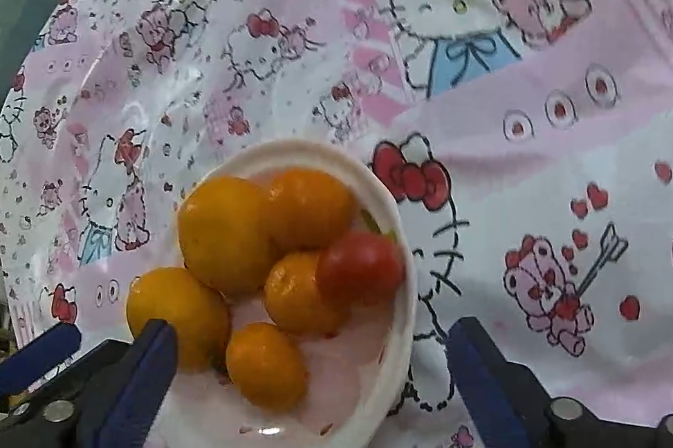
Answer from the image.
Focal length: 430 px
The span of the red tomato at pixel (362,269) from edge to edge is 4cm.
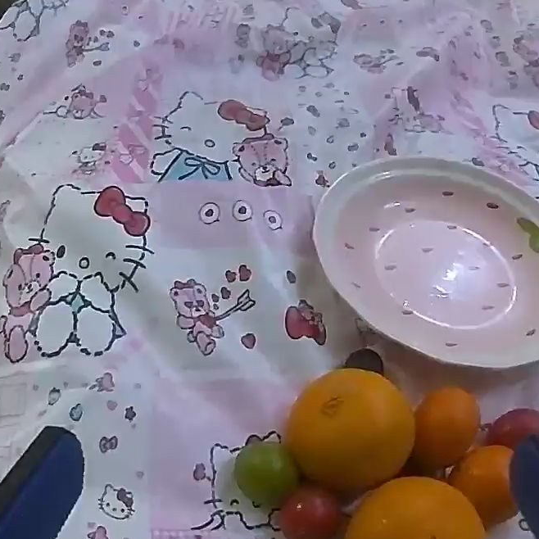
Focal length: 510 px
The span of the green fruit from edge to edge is 3cm.
